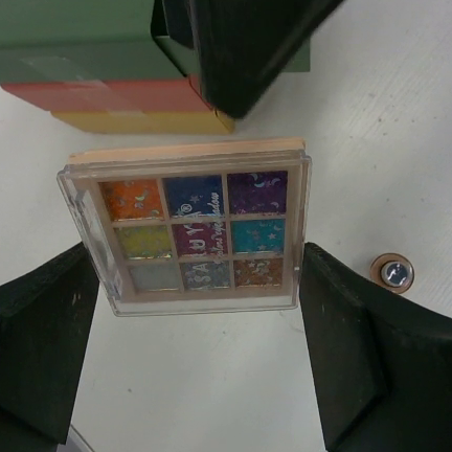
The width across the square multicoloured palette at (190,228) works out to 3 inches.
